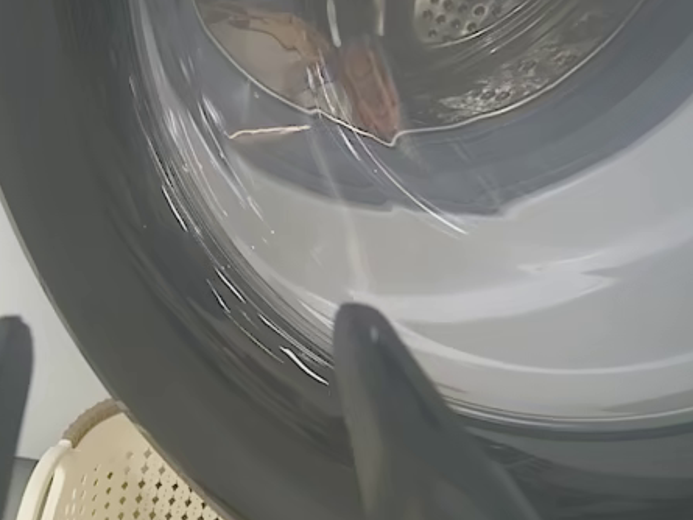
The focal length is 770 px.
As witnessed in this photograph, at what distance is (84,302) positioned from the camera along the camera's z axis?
350mm

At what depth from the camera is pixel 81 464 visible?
18.09 inches

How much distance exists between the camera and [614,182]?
457 mm

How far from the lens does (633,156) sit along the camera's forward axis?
1.468 feet

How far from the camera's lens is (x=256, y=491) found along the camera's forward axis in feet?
1.120

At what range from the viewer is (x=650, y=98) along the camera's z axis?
425 millimetres

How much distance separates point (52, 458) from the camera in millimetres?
412
